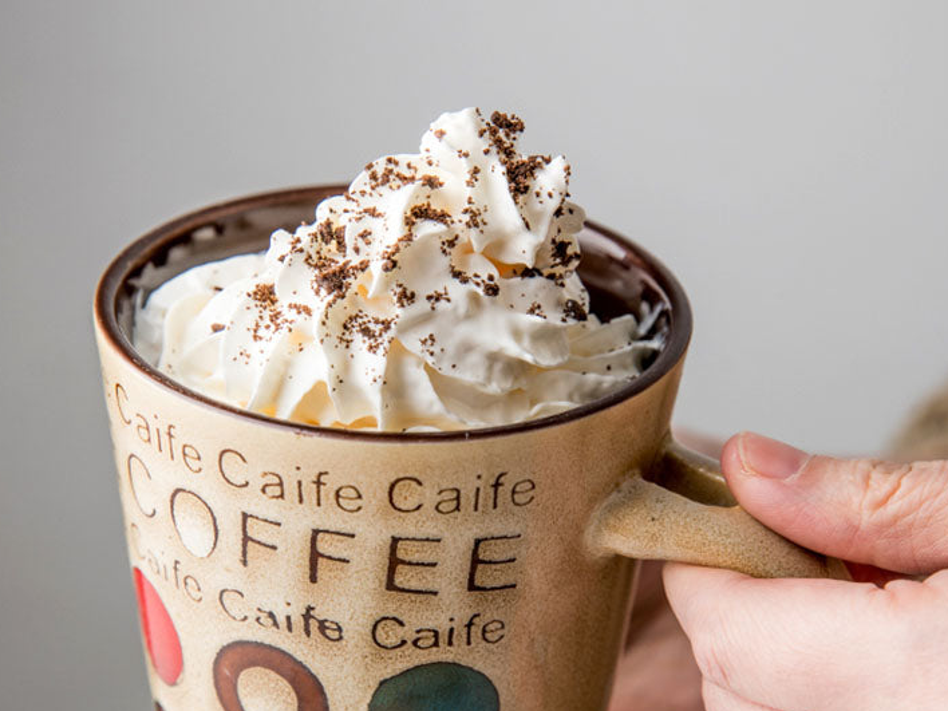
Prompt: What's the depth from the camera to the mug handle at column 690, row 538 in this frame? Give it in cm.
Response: 29.2 centimetres

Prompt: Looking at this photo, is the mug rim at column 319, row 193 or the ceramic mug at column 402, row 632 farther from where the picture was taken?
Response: the mug rim

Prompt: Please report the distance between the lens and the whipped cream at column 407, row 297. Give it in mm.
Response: 298 millimetres

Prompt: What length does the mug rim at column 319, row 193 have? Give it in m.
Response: 0.096 metres

